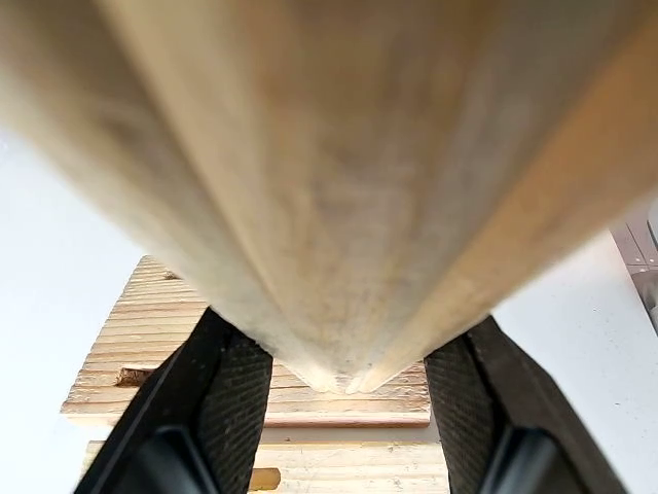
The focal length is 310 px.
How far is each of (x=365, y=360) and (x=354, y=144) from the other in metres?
0.054

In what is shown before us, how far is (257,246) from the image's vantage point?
4.7cm

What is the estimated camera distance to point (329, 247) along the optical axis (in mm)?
46

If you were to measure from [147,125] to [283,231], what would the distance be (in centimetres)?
2.0

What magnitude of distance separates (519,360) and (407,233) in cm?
3.9

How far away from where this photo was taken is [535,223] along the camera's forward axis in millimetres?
43

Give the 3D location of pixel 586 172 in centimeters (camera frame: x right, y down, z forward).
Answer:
(3.0, -1.1, 3.8)

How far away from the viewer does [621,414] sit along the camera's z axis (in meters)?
0.195

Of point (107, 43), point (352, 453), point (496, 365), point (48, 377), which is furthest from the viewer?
point (48, 377)

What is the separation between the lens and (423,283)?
51 millimetres

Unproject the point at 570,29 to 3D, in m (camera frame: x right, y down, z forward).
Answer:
(0.022, -0.022, 0.029)

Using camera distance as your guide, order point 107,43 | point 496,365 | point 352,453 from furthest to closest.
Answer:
point 352,453 > point 496,365 > point 107,43

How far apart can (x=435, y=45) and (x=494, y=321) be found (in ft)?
0.190

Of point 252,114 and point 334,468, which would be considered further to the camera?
point 334,468

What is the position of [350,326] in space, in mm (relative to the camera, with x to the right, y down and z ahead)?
(2, 12, 62)

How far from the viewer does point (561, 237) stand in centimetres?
4.5

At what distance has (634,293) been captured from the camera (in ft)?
0.803

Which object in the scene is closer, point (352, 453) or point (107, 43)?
point (107, 43)

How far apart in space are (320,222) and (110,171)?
2.7 cm

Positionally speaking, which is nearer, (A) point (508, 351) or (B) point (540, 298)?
(A) point (508, 351)

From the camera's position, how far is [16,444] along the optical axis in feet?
0.712

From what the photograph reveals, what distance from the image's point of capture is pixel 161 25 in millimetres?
29
